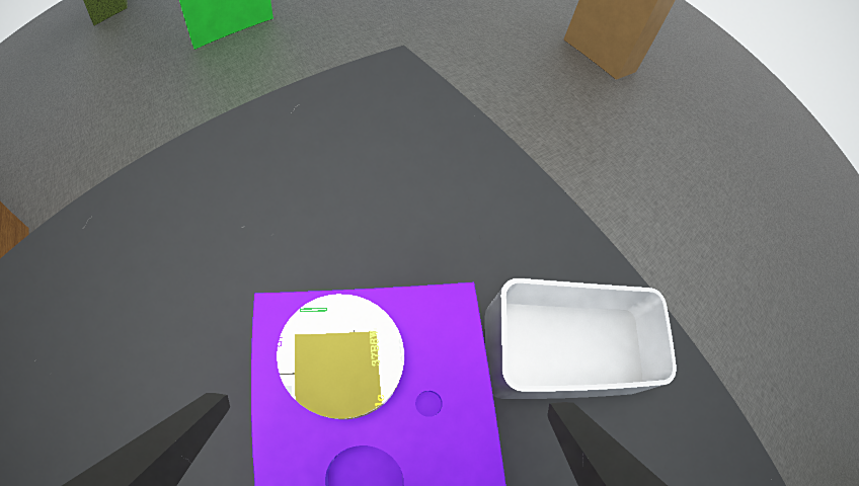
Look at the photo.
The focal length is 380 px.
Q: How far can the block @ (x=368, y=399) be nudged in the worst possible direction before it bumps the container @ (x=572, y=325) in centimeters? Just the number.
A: 1.3
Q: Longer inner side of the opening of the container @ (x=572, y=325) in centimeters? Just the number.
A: 11.3
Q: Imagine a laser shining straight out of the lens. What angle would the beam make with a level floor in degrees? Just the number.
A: 60
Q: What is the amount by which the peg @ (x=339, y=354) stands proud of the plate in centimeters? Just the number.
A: 1.1
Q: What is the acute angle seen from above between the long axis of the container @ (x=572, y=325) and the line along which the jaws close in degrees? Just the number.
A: 3
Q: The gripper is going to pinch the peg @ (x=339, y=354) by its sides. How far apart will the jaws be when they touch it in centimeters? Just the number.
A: 5.5
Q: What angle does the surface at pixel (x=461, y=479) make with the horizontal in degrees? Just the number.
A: 0
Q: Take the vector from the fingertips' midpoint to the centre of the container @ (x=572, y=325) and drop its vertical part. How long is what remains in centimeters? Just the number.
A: 12.9
